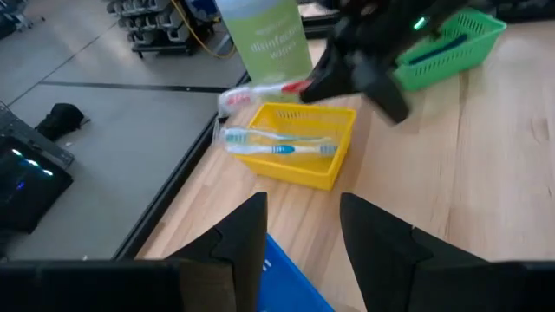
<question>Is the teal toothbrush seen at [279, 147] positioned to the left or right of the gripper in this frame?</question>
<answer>left</answer>
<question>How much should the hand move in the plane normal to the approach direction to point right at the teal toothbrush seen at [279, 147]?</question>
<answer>1.1 cm to the left and 6.5 cm down</answer>
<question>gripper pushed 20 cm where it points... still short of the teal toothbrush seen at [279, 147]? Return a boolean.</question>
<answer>true</answer>
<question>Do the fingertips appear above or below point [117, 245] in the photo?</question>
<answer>above</answer>
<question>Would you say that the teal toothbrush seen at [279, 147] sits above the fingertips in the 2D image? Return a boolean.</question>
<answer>true</answer>
